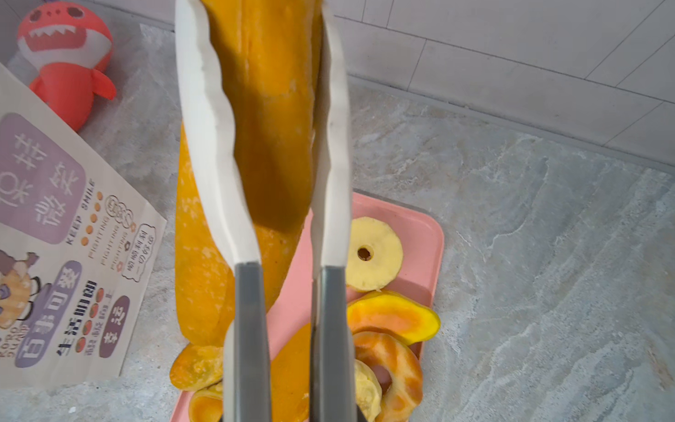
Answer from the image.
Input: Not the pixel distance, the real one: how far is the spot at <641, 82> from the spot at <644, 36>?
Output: Roughly 0.065 m.
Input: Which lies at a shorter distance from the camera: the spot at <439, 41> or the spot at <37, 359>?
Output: The spot at <37, 359>.
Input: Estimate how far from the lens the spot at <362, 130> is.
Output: 0.516 m.
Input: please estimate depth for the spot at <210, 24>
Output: About 0.096 m.
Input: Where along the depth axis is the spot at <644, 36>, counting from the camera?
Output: It's roughly 0.431 m from the lens.
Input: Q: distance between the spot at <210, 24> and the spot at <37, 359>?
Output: approx 0.324 m
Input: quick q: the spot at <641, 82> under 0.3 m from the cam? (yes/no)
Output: No
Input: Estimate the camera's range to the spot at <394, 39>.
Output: Approximately 0.510 m.
